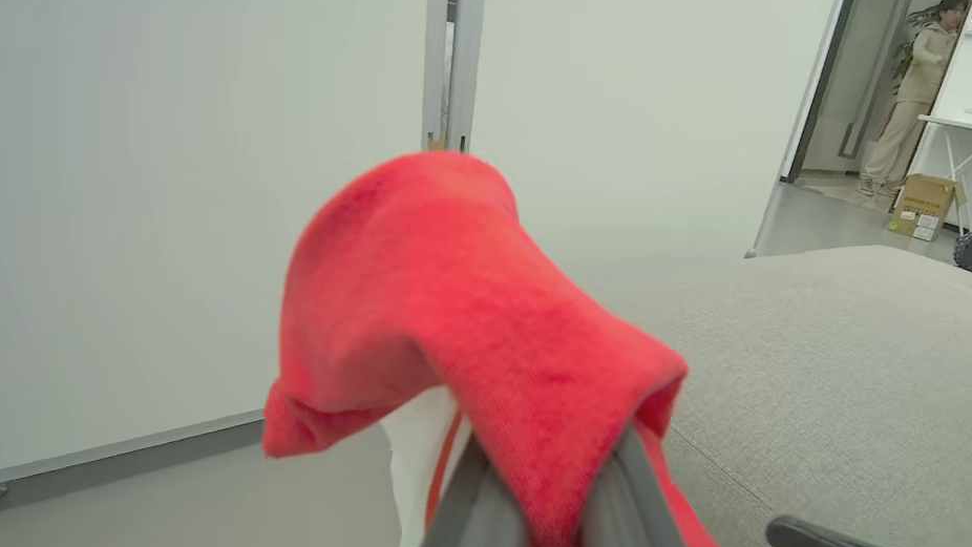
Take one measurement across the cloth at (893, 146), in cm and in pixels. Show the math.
Physical size ~ 60.5 cm
Endpoints: (878, 183), (912, 102)
Size in the image = sqrt((912 - 878)**2 + (183 - 102)**2) = 88 px
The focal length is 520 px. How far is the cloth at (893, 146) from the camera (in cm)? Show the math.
Depth = focal length * physical size / size in the image = 520 * 60.5 / 88 = 357.5 cm
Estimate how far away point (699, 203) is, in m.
1.229
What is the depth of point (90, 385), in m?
0.638
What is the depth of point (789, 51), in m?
1.195
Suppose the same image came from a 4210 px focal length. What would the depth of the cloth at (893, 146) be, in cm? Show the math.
Depth = focal length * physical size / size in the image = 4210 * 60.5 / 88 = 2894.4 cm
